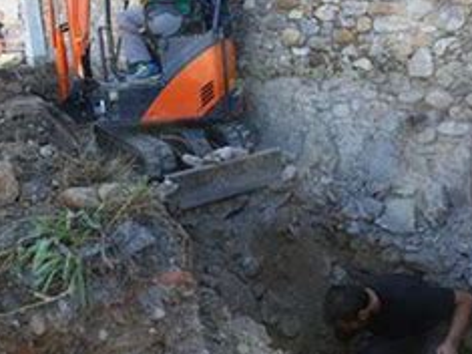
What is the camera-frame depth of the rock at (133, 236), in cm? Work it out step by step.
Edge pixels: (115, 252), (151, 230)
True size across the line of sight ≈ 20.8 cm
Size in pixels = √((151 - 115)² + (252 - 230)²) = 42 px
Focal length ≈ 560 px
Distance from the camera = focal length × true size / size in pixels = 560 × 20.8 / 42 = 277.3 cm
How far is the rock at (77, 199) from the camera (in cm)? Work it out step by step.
Edge pixels: (60, 199), (99, 198)
True size across the line of sight ≈ 20.8 cm
Size in pixels = √((99 - 60)² + (199 - 198)²) = 39 px
Distance from the camera = focal length × true size / size in pixels = 560 × 20.8 / 39 = 298.7 cm
